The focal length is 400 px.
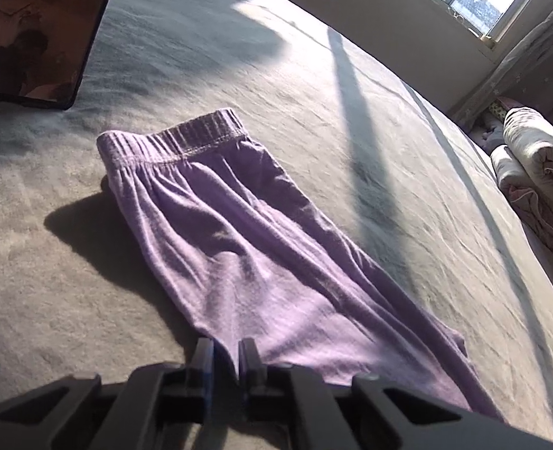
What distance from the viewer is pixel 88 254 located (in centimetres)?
16.6

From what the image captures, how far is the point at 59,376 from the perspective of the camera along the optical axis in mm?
122

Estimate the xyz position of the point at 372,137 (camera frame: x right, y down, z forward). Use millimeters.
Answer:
(141, -127, 556)

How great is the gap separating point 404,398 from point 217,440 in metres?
0.090

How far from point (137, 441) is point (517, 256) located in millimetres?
764

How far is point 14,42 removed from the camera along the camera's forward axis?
0.190 meters

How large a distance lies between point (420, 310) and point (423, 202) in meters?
0.253

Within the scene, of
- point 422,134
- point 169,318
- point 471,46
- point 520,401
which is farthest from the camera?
point 471,46

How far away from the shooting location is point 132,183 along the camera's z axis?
0.596ft

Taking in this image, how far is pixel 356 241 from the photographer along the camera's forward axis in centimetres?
31.3

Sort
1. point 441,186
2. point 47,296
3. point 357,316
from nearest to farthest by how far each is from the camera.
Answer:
point 47,296, point 357,316, point 441,186

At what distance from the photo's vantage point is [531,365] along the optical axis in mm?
384

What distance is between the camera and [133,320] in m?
0.158

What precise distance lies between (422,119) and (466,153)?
206 millimetres

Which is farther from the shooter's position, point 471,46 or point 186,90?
point 471,46

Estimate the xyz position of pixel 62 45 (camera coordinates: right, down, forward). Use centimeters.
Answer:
(-13.4, -12.1, 21.0)

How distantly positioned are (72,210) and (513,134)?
56.37 inches

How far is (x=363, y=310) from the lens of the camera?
234 mm

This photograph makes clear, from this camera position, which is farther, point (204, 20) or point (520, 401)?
point (204, 20)

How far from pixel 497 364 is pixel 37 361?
0.382m

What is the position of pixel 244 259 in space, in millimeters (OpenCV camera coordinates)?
(-16, 18, 202)

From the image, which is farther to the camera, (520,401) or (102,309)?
(520,401)

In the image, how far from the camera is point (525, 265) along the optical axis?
2.145ft
